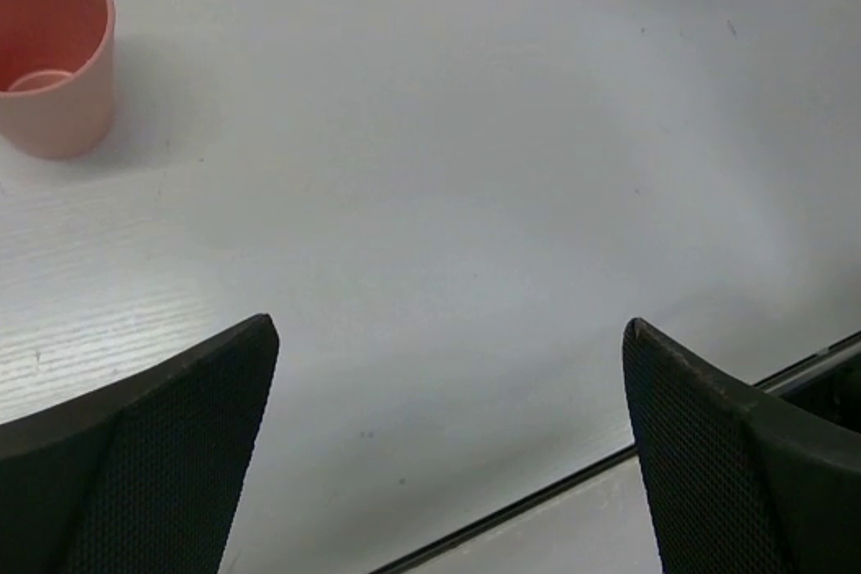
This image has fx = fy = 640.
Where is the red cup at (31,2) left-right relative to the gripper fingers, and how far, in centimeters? Roughly 22.1 centimeters left for the red cup at (31,2).
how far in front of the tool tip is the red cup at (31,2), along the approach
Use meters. The red cup at (31,2): 0.221 meters.
